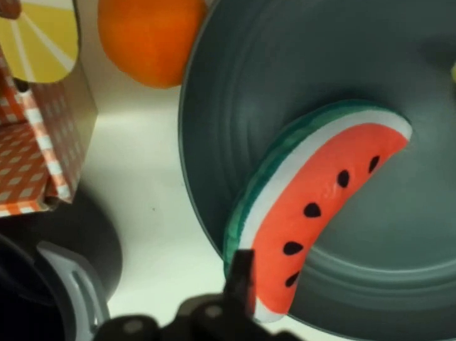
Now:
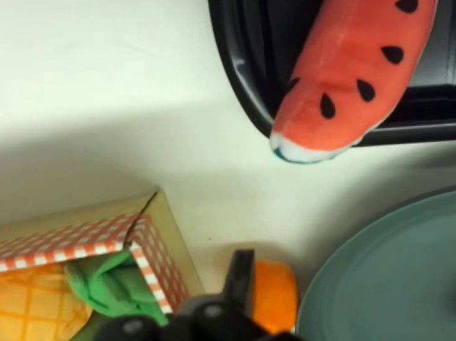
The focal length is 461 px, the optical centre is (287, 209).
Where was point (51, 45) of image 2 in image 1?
out of view
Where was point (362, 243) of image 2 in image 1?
out of view
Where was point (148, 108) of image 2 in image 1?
out of view
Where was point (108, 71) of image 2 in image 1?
out of view
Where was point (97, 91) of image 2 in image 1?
out of view
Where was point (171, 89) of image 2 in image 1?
out of view
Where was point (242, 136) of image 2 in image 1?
out of view
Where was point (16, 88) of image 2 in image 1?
out of view
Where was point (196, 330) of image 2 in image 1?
on the gripper
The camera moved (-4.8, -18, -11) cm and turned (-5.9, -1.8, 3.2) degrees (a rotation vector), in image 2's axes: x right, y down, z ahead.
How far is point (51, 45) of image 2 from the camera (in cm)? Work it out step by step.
Match in image 1: out of view, so can't triangulate
Estimated depth ~ 26.6 cm
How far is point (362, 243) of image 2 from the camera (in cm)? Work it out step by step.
Match in image 1: out of view, so can't triangulate
Estimated depth ~ 30.6 cm
